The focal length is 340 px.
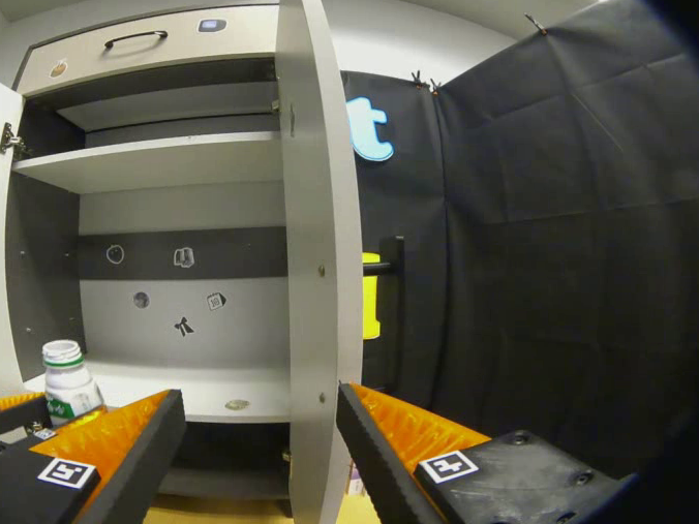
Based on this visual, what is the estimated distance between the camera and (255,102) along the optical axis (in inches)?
23.48

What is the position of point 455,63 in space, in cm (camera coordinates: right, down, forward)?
(63.6, -109.9, 136.5)

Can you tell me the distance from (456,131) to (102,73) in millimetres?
1144

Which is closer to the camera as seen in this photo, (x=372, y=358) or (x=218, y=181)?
(x=218, y=181)

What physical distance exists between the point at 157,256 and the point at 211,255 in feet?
0.403

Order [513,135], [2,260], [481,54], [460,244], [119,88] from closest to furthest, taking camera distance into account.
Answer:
[2,260] < [119,88] < [513,135] < [460,244] < [481,54]

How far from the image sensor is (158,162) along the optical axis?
465 mm

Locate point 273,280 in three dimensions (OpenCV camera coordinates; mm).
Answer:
(-163, 47, 703)

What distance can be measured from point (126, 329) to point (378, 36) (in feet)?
5.482

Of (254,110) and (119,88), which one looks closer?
(119,88)

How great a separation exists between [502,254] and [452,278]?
0.753 ft

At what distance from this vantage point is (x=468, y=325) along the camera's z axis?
1096mm

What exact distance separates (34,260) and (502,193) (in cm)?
124.0

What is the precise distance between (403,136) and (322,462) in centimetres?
117.0

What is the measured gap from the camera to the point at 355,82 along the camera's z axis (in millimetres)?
1098

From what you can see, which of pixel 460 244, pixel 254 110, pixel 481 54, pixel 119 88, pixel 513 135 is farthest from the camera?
pixel 481 54

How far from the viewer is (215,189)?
66.5 centimetres

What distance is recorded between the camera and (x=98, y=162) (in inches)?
15.99

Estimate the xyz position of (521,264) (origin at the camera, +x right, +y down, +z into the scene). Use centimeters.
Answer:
(53.9, 1.5, 92.8)

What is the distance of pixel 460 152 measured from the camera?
111.8cm

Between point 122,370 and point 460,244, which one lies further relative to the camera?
point 460,244

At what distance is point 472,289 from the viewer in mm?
1092

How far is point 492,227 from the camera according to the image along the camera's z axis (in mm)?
1023
